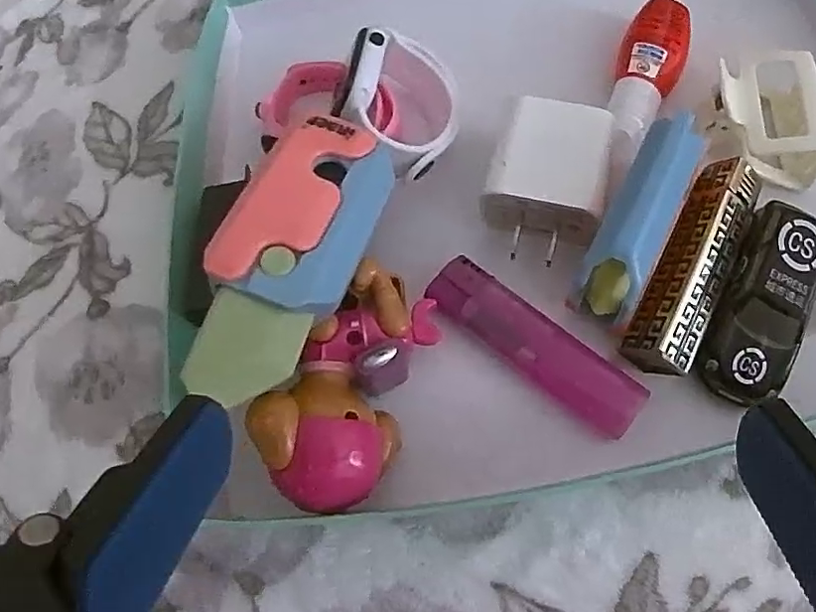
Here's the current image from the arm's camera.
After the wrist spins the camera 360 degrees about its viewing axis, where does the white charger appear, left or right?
right
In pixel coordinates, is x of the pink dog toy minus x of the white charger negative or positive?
negative
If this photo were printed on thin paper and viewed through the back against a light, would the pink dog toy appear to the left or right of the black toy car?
right
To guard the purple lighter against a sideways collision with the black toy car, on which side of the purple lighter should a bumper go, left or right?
right
